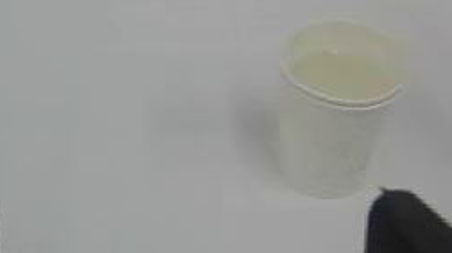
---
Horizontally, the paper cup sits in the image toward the right.
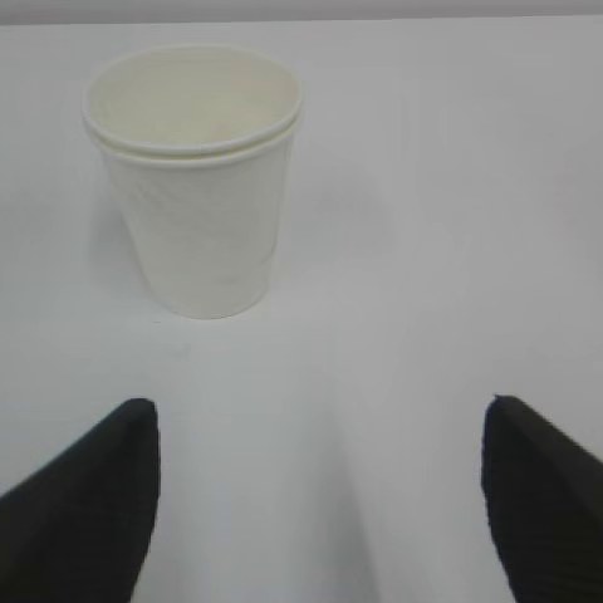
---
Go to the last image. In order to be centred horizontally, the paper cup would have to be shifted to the right.
